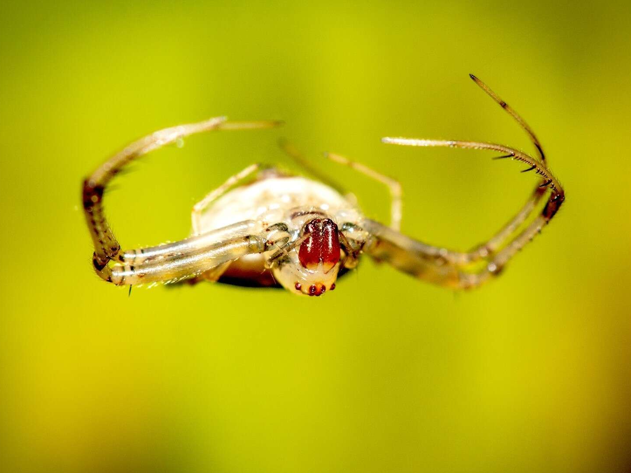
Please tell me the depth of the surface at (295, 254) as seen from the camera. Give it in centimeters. 1.7 cm
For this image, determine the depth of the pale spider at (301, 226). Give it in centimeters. 1.7 cm
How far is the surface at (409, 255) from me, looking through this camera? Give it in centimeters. 2.0 cm
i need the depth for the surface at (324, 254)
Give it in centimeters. 1.6 cm
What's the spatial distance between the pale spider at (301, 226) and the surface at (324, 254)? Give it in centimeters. 0.1 cm
